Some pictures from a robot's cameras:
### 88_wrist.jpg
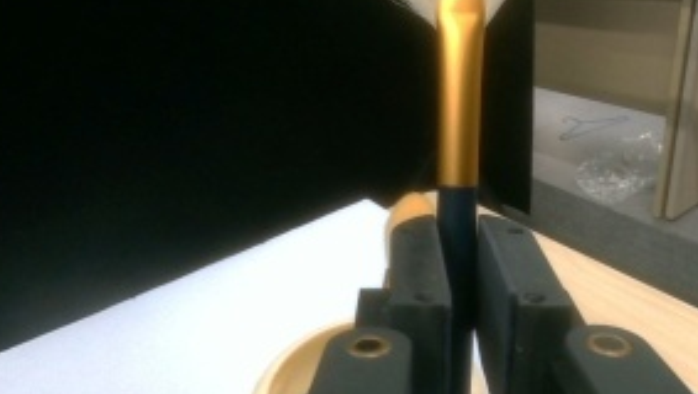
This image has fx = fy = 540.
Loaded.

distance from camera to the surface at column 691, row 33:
126.4 cm
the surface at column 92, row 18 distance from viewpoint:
64.6 cm
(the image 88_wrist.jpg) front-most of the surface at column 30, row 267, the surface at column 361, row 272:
the surface at column 361, row 272
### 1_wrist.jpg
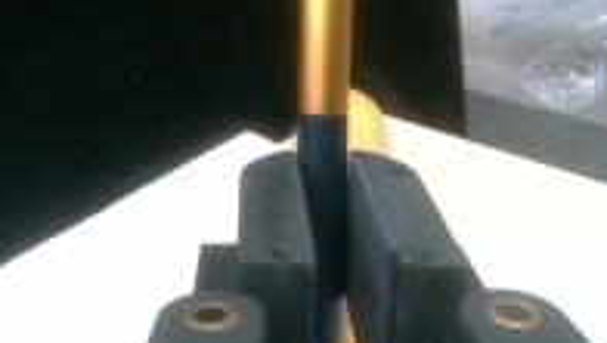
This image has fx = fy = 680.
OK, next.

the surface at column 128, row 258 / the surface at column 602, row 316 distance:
24.3 cm
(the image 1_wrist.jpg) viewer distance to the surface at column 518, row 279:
33.7 cm
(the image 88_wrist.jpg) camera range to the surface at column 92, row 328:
44.9 cm
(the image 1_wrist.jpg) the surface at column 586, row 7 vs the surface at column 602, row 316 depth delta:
181.2 cm
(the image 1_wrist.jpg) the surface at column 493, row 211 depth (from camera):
38.8 cm
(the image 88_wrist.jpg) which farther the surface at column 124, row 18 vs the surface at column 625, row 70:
the surface at column 625, row 70
